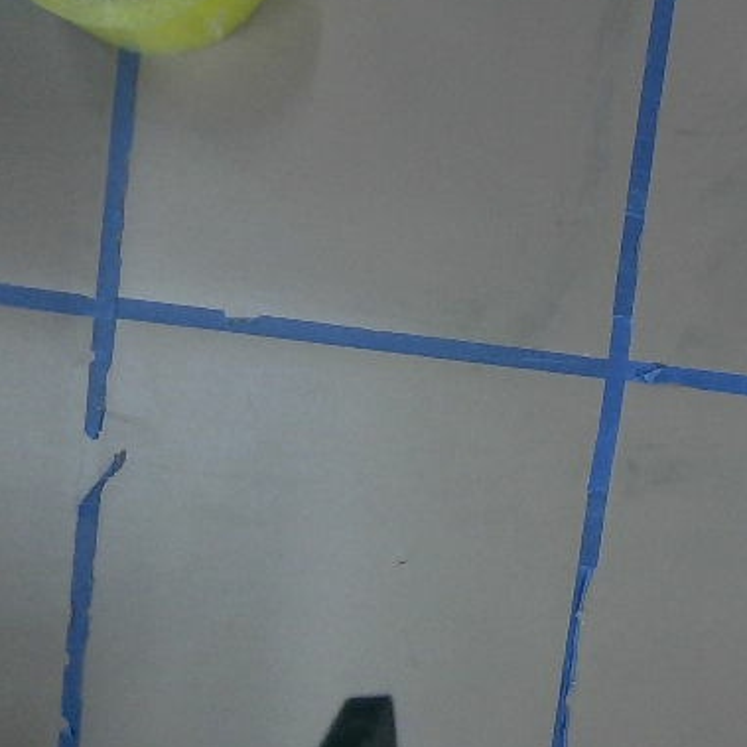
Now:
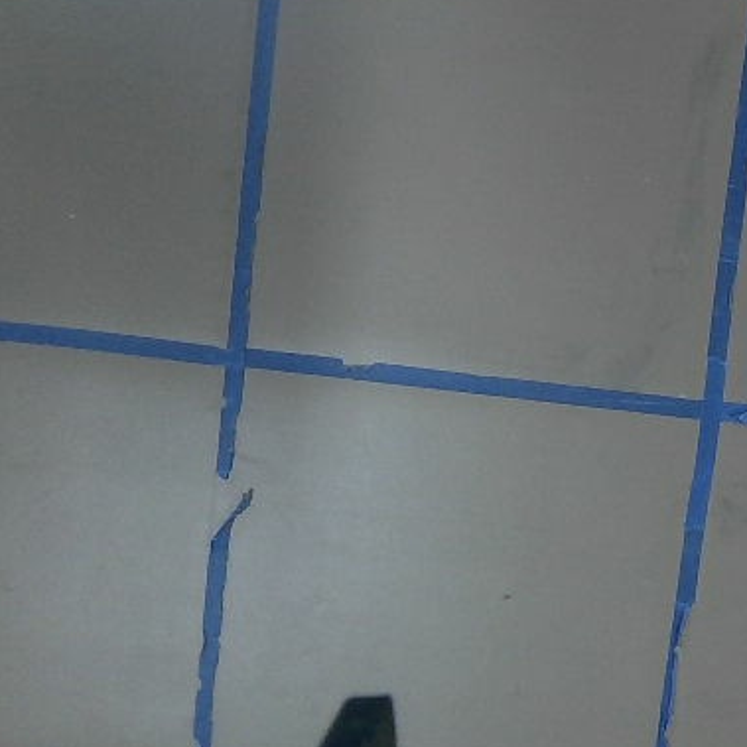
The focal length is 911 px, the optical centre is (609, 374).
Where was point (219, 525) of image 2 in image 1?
[88, 488]
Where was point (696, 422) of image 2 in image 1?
[601, 381]
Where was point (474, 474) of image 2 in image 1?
[367, 434]
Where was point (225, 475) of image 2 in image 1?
[95, 435]
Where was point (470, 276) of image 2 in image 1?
[363, 225]
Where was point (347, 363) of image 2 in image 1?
[229, 316]
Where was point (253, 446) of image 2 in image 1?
[125, 404]
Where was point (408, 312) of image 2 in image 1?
[297, 262]
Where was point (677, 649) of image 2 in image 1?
[578, 613]
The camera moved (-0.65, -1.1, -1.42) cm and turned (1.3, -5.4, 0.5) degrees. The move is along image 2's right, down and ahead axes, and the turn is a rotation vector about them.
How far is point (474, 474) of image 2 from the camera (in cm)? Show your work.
In image 1: (367, 434)
Lens distortion: small
Without the rotation = (367, 434) rotated by (-1.3, 5.4, -0.5) degrees = (457, 455)
Shift in y = 455 - 474 = -19 px
Pixels from centre = 455 - 374 = 81 px
Depth = (focal length · move down - pixels from centre · move ahead) / shift = (911 · (-1.1) - 81 · (-1.42)) / (-19) = (-1002.1 - (-115.02)) / (-19) = -887.08 / (-19) = 46.7 cm
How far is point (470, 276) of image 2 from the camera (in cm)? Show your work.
In image 1: (363, 225)
Lens distortion: small
Without the rotation = (363, 225) rotated by (-1.3, 5.4, -0.5) degrees = (453, 251)
Shift in y = 251 - 276 = -25 px
Pixels from centre = 251 - 374 = -123 px
Depth = (focal length · move down - pixels from centre · move ahead) / shift = (911 · (-1.1) - (-123) · (-1.42)) / (-25) = (-1002.1 - 174.66) / (-25) = -1176.76 / (-25) = 47.1 cm
